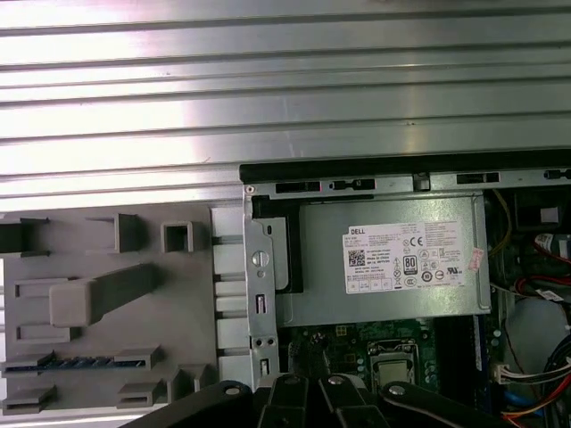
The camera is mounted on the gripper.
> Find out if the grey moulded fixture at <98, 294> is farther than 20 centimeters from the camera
yes
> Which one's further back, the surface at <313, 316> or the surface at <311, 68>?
the surface at <311, 68>
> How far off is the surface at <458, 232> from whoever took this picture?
22.5 centimeters
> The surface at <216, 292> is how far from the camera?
37.6 centimeters
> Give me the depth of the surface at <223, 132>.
38.1 centimeters
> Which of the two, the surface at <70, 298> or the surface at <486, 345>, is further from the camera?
the surface at <486, 345>
